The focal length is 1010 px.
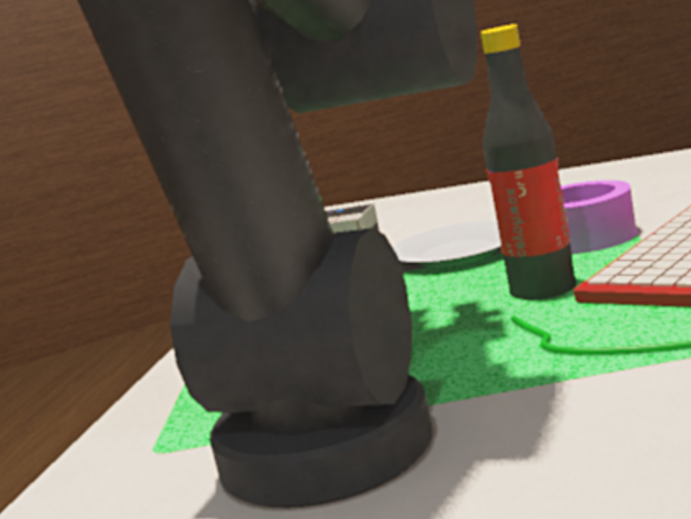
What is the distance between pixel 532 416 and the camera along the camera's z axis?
65.6cm

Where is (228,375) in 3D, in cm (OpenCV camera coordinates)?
(-7.0, 6.9, 60.7)

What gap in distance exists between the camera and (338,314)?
1.877ft

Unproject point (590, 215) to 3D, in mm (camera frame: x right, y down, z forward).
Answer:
(234, -42, 970)

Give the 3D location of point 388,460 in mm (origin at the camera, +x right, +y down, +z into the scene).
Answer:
(25, 120, 602)

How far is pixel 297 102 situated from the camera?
26.26 inches

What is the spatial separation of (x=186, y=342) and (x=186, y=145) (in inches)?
5.33

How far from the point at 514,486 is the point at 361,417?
0.103 metres

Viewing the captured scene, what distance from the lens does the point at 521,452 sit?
611 millimetres

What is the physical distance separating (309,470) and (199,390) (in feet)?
0.284

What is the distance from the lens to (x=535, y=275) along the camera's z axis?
0.869 meters

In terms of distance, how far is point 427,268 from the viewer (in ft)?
3.429

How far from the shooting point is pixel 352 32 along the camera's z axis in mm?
617

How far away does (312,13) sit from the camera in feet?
1.969

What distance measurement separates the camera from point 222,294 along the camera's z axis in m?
0.593
